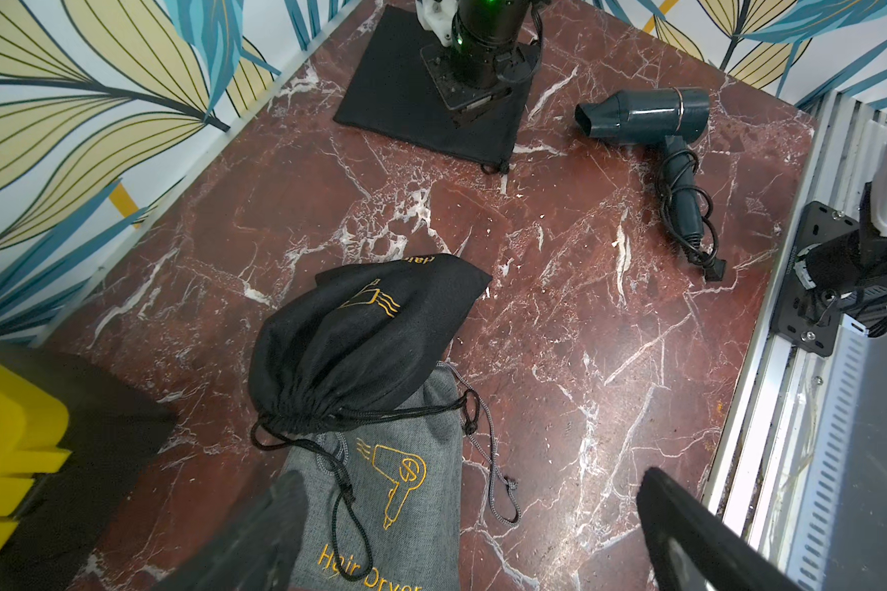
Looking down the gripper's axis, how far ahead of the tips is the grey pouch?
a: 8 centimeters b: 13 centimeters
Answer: b: 13 centimeters
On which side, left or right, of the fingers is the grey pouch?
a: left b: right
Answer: a: left
